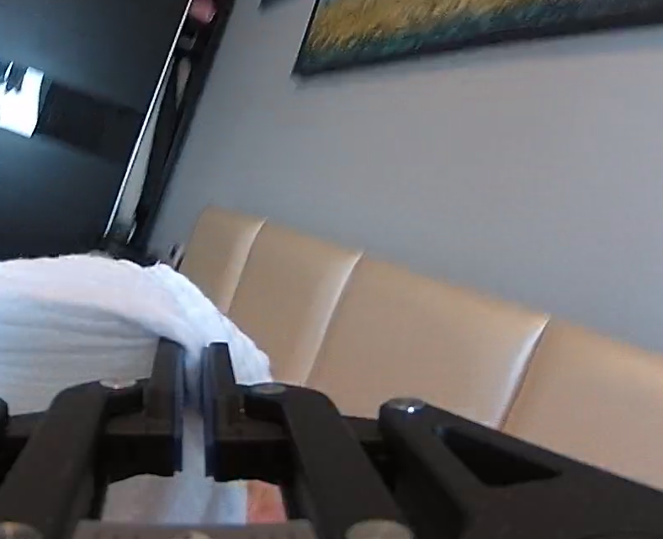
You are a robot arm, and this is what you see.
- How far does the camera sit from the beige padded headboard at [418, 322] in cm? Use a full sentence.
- Relative to the camera, the beige padded headboard at [418, 322] sits at a depth of 94 centimeters.
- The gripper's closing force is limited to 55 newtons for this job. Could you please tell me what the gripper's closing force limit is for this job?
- 55 newtons
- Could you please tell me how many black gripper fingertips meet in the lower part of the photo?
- Two fingertips
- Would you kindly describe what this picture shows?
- A black gripper holds a piece of white fabric in front of a beige padded panel and a grey wall with part of a framed picture on it.
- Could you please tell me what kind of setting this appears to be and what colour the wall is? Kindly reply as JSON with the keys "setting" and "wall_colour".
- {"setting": "indoor room", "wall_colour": "grey"}
